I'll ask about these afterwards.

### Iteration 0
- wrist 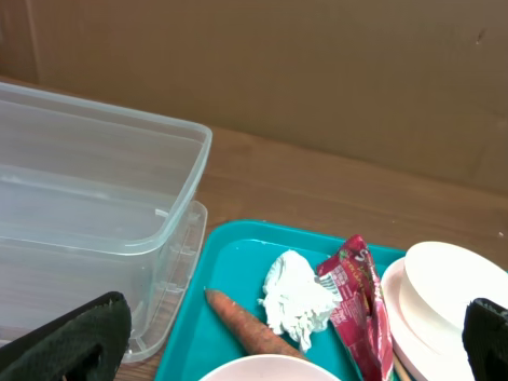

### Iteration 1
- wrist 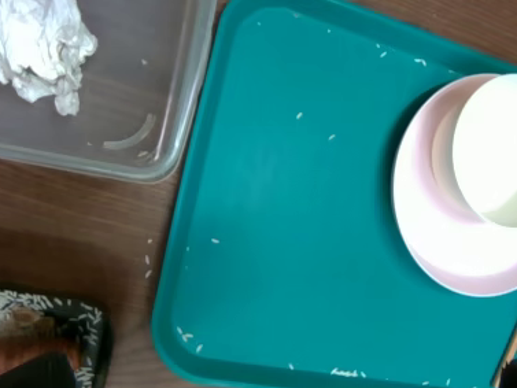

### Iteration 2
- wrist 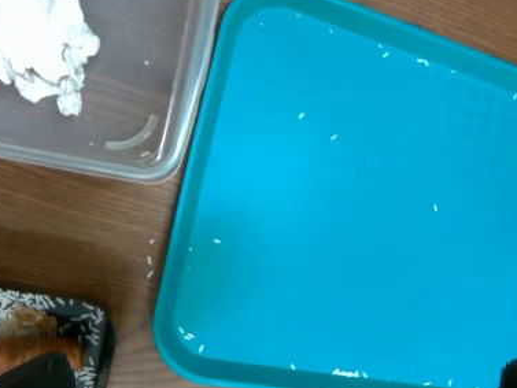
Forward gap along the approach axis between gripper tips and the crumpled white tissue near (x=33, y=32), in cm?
around 20.6cm
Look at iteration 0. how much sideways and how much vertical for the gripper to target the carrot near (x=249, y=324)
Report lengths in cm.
left 3.6cm and down 13.2cm
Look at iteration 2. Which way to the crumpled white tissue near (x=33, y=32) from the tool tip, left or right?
left
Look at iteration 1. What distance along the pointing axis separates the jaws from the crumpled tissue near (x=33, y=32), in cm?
around 20.5cm
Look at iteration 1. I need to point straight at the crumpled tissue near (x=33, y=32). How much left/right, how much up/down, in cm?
left 14.7cm and up 5.6cm
